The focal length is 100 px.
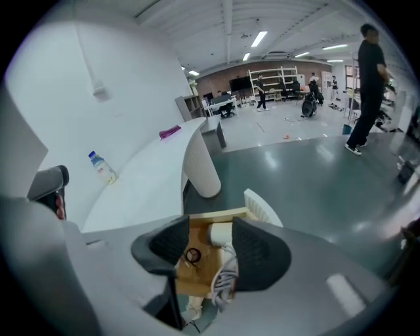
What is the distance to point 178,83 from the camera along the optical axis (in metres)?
1.382

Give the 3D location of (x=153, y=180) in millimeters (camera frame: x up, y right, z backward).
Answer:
(-40, -186, -286)

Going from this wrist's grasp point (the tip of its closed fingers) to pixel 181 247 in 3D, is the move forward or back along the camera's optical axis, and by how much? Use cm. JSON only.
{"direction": "back", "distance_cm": 3.4}

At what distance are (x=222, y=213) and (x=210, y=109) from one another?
453.3 centimetres

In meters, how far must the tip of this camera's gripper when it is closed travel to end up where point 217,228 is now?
0.212

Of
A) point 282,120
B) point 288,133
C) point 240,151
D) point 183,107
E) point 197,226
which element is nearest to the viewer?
point 197,226

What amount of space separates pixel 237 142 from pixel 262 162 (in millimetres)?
1229

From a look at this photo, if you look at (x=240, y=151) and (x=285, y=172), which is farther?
(x=240, y=151)

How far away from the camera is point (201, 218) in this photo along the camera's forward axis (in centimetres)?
28.4

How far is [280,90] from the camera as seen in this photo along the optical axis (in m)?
3.684

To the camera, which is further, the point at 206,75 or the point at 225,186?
the point at 206,75

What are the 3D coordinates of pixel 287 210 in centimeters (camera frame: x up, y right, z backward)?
(-37.9, 66.1, -69.7)

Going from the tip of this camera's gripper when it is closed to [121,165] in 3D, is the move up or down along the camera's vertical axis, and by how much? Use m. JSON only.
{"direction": "up", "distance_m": 0.066}

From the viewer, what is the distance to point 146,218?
18.3cm

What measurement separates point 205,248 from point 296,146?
5.816 ft

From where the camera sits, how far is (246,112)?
155.88 inches

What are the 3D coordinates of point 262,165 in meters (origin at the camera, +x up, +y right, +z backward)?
(0.033, 0.647, -1.192)

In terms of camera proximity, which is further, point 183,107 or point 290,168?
point 183,107

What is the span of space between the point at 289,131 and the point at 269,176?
1809 mm

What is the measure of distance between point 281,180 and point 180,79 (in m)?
2.297

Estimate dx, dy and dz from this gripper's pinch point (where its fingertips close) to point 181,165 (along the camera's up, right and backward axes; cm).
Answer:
(5.9, -8.5, -18.5)

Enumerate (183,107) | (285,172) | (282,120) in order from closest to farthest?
1. (285,172)
2. (183,107)
3. (282,120)

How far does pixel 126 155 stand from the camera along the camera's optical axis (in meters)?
0.583

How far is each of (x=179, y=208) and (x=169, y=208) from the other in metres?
0.027

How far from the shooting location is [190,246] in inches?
12.07

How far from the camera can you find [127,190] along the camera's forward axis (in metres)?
0.295

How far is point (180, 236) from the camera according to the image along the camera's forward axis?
7.7 centimetres
